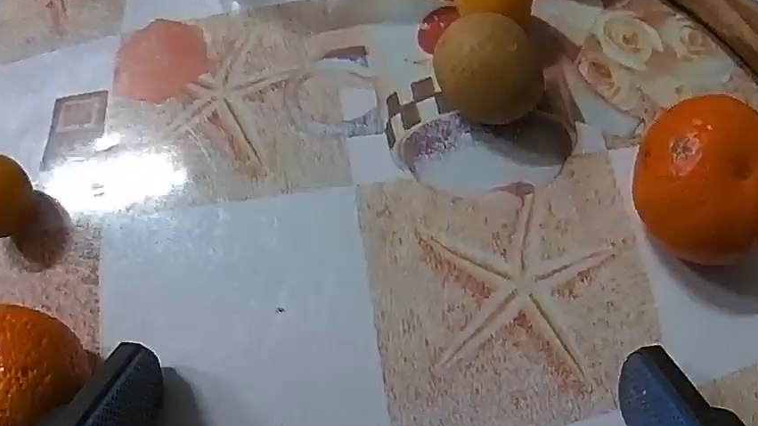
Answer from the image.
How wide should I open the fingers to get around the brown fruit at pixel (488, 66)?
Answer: about 0.9 inches
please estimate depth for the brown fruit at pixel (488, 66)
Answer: about 4.7 inches
